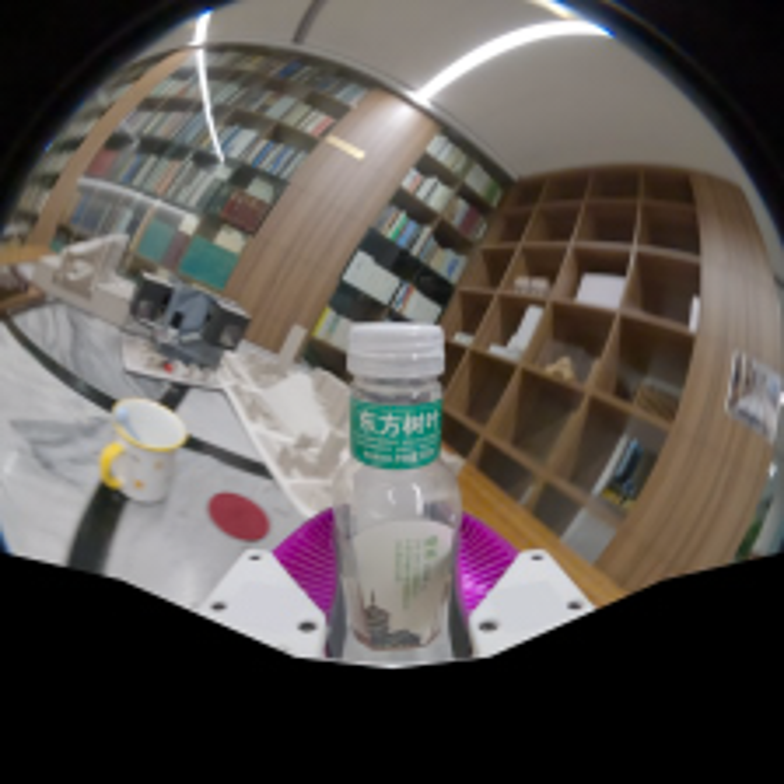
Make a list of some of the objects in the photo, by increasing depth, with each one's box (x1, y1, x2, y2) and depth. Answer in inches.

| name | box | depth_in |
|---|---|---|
| red round coaster | [210, 494, 270, 542] | 13.3 |
| gray mechanical device | [130, 273, 248, 368] | 23.4 |
| book | [574, 273, 626, 308] | 62.3 |
| book | [161, 231, 192, 270] | 64.0 |
| book | [178, 234, 238, 290] | 69.9 |
| book | [220, 189, 270, 234] | 69.9 |
| book | [508, 304, 542, 354] | 71.1 |
| book | [214, 228, 245, 252] | 76.0 |
| book | [343, 252, 399, 304] | 90.5 |

